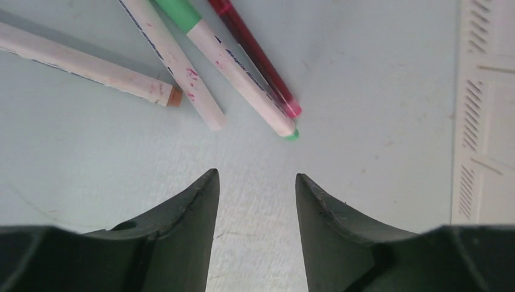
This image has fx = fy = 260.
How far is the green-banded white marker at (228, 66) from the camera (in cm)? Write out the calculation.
True size: about 1.2 cm
Edge pixels: (221, 73), (237, 59)
Apparent size = sqrt((237 - 221)^2 + (73 - 59)^2) = 21 px
Depth = focal length * true size / apparent size = 260 * 1.2 / 21 = 14.9 cm
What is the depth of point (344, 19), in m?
0.16
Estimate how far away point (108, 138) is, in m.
0.16
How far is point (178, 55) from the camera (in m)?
0.14
